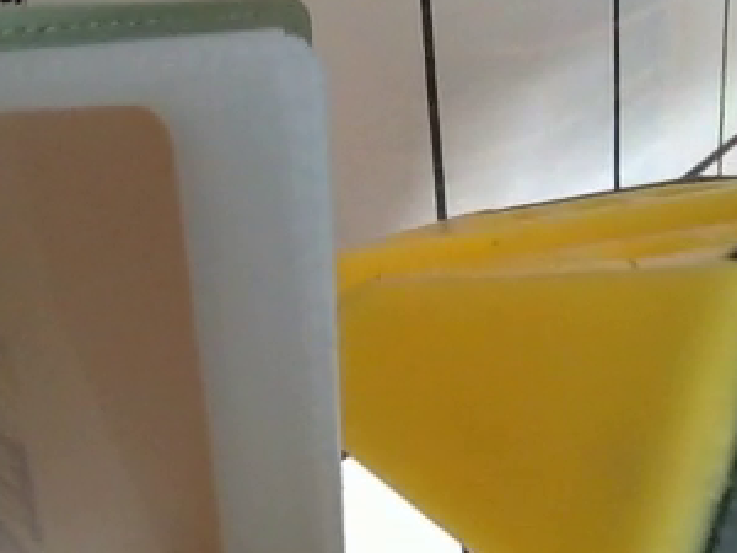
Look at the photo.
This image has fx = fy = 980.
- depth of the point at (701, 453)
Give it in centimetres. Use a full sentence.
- Measured from the camera, the point at (701, 453) is 7.7 centimetres away.
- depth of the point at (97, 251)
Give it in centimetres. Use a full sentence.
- Measured from the camera, the point at (97, 251) is 7.1 centimetres away.
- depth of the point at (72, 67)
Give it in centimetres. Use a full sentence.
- Measured from the camera, the point at (72, 67) is 6.8 centimetres away.
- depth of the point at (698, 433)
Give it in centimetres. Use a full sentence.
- Measured from the camera, the point at (698, 433) is 7.7 centimetres away.
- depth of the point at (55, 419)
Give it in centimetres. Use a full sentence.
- Measured from the camera, the point at (55, 419) is 8.1 centimetres away.
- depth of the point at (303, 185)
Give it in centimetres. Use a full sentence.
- Measured from the camera, the point at (303, 185) is 6.1 centimetres away.
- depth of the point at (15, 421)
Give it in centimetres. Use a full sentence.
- From where the picture was taken, the point at (15, 421) is about 8.4 centimetres away.
